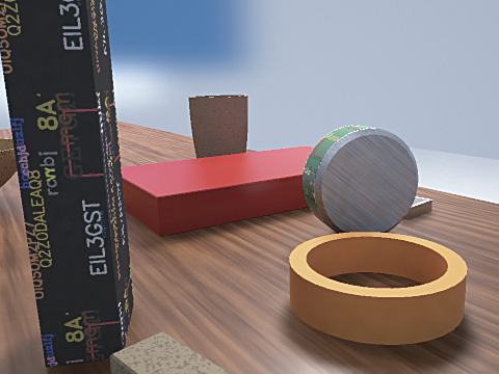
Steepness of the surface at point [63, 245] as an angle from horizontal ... 90 deg
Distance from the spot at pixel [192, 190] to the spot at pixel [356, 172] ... 13.5 cm
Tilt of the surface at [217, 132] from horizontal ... 86 deg
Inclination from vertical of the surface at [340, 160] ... 0 deg
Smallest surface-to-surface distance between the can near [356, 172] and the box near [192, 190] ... 6.0 cm
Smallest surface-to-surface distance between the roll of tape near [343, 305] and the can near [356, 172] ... 4.2 cm
